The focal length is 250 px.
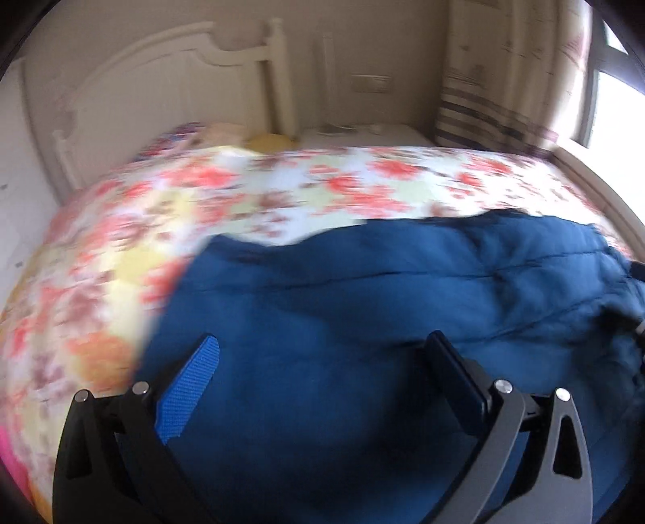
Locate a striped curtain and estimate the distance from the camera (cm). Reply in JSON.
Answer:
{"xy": [496, 93], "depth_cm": 53.8}

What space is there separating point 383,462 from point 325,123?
117.2cm

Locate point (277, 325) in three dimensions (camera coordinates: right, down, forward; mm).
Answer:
(-25, 35, 139)

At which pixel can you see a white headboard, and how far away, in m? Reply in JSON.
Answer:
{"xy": [161, 93], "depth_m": 0.767}

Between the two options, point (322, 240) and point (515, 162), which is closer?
point (322, 240)

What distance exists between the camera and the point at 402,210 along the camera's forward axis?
0.278 meters

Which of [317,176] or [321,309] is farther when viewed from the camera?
[317,176]

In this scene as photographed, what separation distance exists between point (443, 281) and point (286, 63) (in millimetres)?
1072

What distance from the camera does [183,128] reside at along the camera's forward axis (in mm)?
764

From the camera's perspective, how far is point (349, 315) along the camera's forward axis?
0.436 feet

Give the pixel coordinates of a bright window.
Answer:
(616, 105)

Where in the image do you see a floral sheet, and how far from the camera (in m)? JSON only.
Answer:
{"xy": [281, 193], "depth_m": 0.324}

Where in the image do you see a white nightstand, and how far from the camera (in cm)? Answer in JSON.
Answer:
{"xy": [363, 136], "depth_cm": 87.3}

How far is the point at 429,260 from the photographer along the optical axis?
5.93 inches

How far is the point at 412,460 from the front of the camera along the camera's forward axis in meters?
0.075

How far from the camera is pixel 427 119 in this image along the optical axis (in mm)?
985

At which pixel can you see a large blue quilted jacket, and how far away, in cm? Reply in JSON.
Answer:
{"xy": [383, 306], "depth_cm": 13.1}

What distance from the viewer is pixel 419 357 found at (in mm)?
110

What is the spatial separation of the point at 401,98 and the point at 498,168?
2.636 ft

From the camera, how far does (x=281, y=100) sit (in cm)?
88.7

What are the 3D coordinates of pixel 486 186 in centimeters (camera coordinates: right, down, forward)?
(25.8, -12.2, 31.3)

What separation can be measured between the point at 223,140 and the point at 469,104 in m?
0.933

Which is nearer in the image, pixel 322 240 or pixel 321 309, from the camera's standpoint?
pixel 321 309
